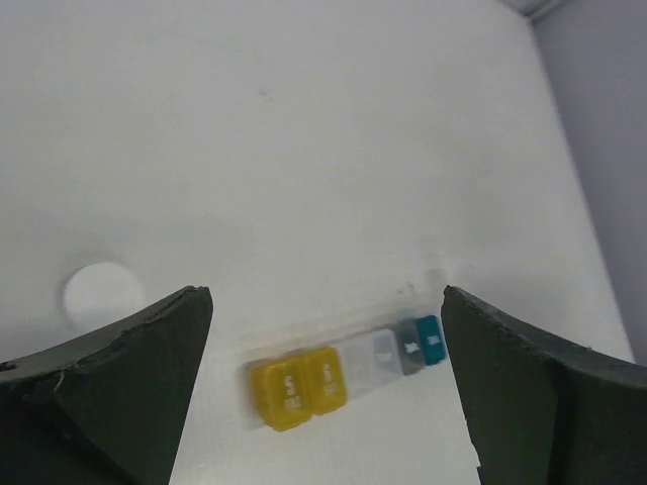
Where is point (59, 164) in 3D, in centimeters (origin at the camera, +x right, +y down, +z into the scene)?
(-15.2, -4.7, 22.4)

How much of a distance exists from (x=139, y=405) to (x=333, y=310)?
22.3 cm

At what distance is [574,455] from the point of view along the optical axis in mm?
69

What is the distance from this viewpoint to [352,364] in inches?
11.15

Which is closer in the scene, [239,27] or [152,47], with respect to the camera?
[152,47]

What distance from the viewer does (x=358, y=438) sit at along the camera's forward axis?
11.63 inches

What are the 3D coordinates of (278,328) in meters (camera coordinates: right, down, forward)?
(-0.032, 0.058, 0.280)

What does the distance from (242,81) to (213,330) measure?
0.196 meters

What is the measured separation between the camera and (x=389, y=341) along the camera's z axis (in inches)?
12.06

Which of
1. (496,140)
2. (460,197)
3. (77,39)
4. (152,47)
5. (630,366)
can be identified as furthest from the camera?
(496,140)

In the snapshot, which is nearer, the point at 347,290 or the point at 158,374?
the point at 158,374

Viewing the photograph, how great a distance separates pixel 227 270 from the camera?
0.268 m

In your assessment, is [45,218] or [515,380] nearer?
[515,380]

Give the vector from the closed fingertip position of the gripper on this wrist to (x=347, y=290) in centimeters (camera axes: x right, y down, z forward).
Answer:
(1.9, 1.8, 17.5)

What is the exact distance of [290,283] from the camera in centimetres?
29.5

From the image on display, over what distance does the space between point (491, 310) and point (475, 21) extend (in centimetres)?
64.0

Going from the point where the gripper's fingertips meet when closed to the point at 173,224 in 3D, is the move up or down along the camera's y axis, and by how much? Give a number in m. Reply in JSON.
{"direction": "up", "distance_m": 0.032}

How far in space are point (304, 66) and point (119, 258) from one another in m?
0.239

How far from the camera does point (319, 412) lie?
25.5 cm

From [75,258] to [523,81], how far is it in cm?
70.0

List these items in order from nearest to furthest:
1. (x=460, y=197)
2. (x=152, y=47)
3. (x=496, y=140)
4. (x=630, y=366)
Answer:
1. (x=630, y=366)
2. (x=152, y=47)
3. (x=460, y=197)
4. (x=496, y=140)

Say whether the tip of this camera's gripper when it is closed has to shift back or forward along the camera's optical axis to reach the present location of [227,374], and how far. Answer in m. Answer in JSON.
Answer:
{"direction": "forward", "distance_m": 0.102}

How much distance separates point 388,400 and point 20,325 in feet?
0.834

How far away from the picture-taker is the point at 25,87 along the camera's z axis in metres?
0.225

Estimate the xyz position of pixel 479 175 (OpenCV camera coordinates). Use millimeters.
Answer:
(194, -89, 493)

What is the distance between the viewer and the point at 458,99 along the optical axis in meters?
0.510

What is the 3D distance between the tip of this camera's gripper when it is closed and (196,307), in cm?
4.6
